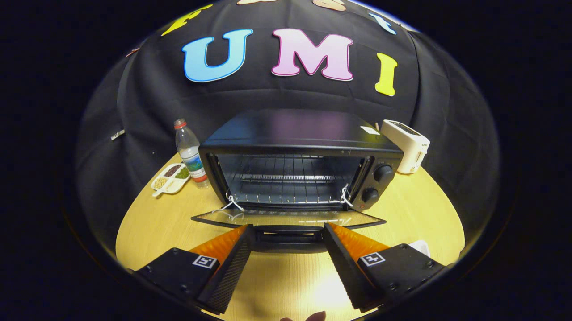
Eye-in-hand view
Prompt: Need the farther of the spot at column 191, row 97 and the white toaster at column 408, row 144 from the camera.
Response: The spot at column 191, row 97

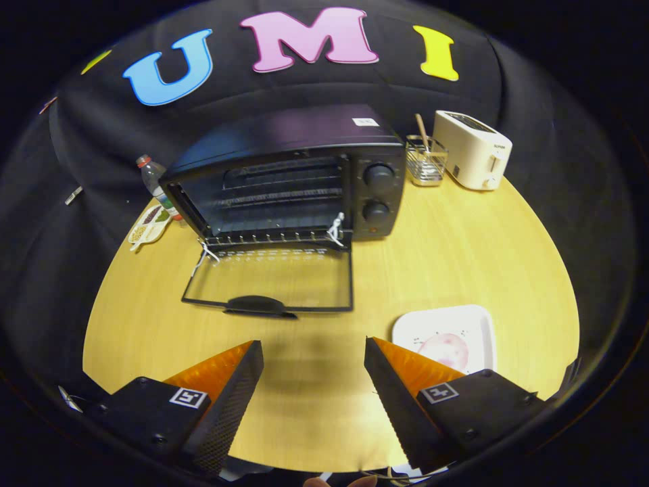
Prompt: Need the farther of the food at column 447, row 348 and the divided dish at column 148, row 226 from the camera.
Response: The divided dish

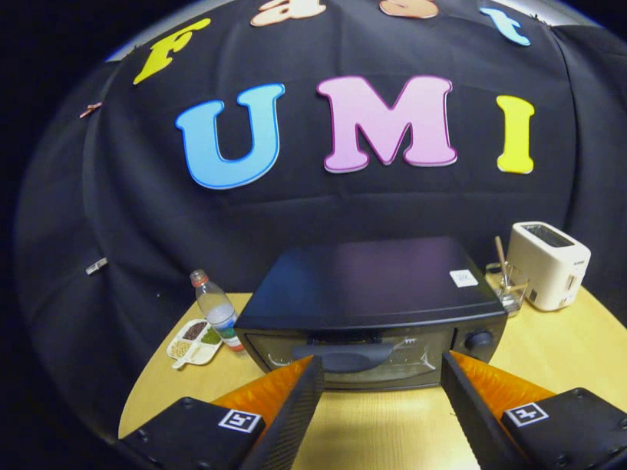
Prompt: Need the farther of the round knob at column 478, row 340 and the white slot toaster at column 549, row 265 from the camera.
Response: The white slot toaster

